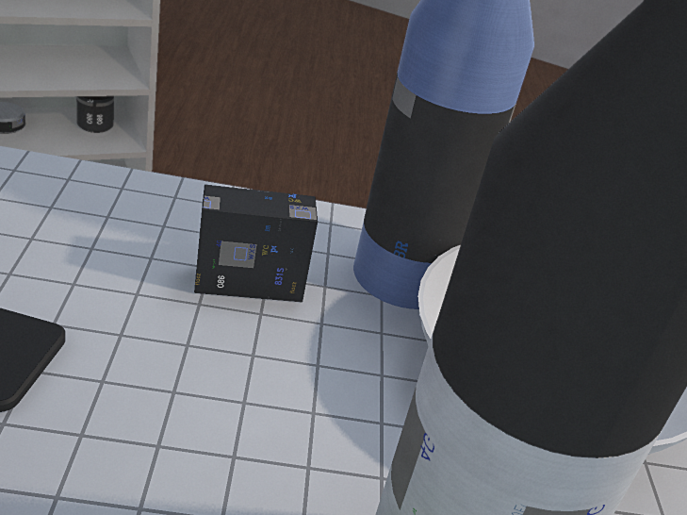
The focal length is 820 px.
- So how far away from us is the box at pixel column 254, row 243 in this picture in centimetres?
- 52.0 centimetres.
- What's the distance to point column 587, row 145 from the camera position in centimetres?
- 22.5 centimetres.
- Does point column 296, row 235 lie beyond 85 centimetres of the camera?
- No.
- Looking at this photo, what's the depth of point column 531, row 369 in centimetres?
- 25.1 centimetres.
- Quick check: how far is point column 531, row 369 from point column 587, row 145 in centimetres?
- 7.1 centimetres.
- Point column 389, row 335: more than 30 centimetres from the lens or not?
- Yes.
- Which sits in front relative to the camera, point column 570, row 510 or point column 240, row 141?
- Point column 570, row 510.
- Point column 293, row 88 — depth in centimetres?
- 256.8 centimetres.
